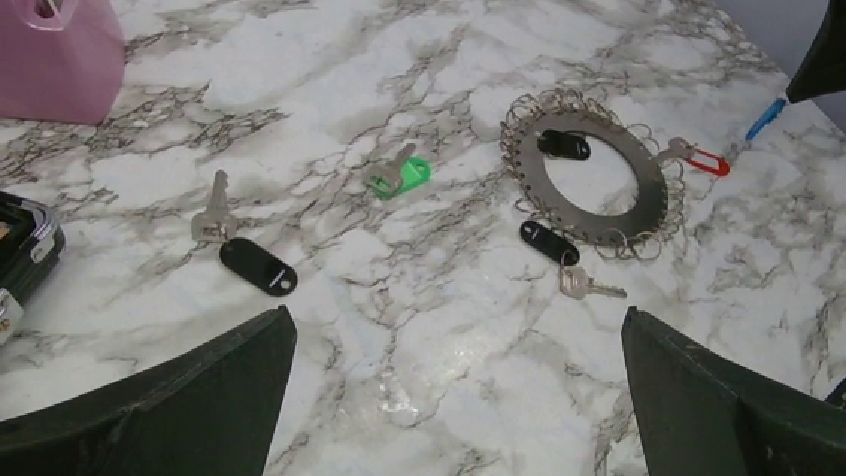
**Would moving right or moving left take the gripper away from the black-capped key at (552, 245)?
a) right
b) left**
b)

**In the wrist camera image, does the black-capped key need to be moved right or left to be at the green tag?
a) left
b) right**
a)

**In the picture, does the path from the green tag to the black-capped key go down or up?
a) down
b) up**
a)

